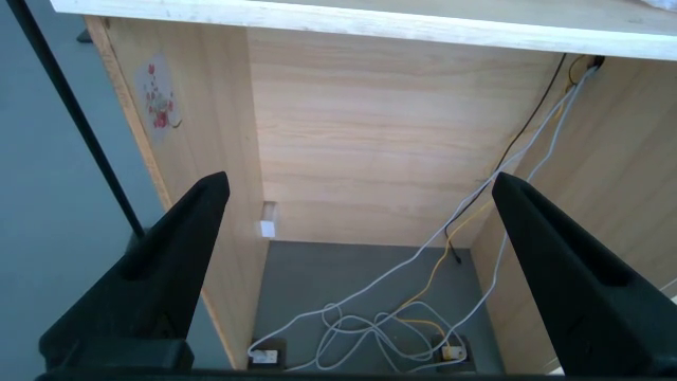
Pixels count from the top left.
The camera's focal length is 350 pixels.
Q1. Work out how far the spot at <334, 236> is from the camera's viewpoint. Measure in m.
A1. 1.277

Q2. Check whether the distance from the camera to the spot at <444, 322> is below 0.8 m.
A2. no

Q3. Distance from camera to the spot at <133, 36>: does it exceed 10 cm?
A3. yes

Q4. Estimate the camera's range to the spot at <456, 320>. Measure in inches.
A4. 45.4

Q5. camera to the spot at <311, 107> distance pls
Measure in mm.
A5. 884

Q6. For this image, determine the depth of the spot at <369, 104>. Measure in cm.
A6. 88.7

